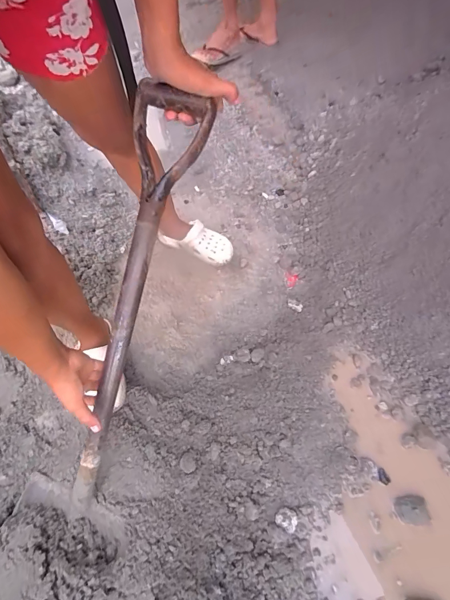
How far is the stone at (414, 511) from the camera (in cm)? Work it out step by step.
Edge pixels: (393, 509), (428, 509)
Physical size ≈ 7.7 cm
Size in the image = 428 - 393 = 35 px
Focal length ≈ 340 px
Depth = focal length · physical size / size in the image = 340 · 7.7 / 35 = 74.8 cm
